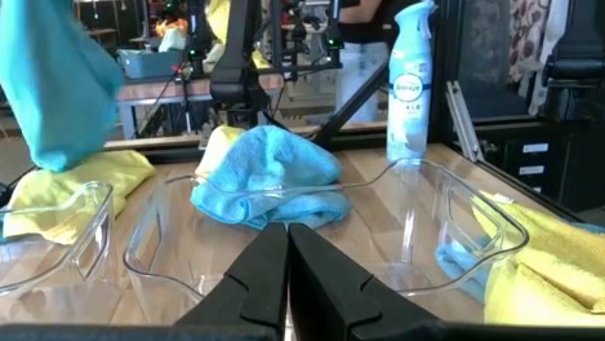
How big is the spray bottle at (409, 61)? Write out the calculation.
True size ≈ 23.1 cm
Opposite edges: (406, 164), (412, 5)
Apparent size = √((412 − 406)² + (164 − 5)²) = 159 px
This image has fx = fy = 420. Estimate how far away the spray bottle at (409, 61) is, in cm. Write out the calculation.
Distance = focal length × true size / apparent size = 420 × 23.1 / 159 = 61.0 cm
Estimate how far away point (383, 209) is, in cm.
52.5
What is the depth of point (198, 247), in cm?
47.2
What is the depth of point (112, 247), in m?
0.486
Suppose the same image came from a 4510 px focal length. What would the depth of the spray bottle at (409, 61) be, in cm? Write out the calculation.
Distance = focal length × true size / apparent size = 4510 × 23.1 / 159 = 655.2 cm
